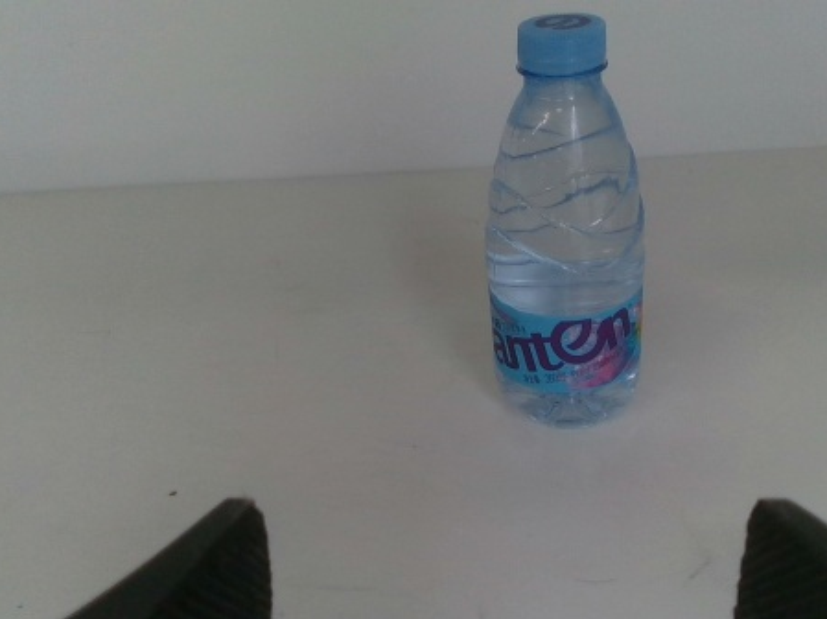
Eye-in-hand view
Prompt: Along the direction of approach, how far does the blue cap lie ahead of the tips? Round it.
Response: 20 centimeters

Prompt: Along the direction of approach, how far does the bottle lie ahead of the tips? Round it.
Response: 21 centimeters

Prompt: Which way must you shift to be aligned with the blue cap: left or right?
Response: right

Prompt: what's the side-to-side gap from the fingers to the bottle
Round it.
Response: 3 centimeters to the right

